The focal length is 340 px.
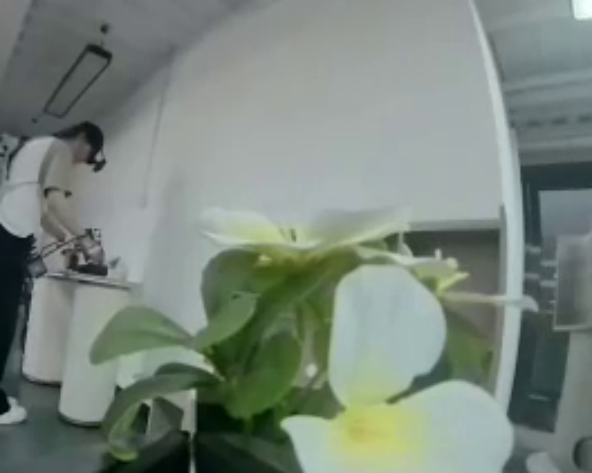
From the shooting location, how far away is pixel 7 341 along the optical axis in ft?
3.361

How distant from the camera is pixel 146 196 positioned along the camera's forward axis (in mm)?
2069

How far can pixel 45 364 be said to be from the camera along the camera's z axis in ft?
5.162

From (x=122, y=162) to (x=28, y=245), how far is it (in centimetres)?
152.5

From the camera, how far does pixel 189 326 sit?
4.957 ft

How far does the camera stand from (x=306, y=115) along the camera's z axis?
143.0 centimetres

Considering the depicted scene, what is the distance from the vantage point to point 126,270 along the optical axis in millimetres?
2000

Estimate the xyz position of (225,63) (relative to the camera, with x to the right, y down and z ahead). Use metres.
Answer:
(-0.368, -1.034, 1.901)

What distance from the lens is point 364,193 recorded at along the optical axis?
1189 mm

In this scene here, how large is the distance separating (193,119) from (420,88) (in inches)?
51.36

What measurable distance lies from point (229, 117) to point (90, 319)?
1.254m

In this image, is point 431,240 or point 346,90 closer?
point 431,240

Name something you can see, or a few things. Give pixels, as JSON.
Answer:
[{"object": "flowers", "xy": [359, 375]}]

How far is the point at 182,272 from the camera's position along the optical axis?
1639 millimetres

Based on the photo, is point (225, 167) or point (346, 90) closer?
point (346, 90)

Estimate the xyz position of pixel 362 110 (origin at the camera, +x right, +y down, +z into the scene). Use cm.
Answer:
(25.5, -46.0, 127.6)

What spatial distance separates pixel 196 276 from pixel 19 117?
10.757 feet

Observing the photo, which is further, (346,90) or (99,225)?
(99,225)
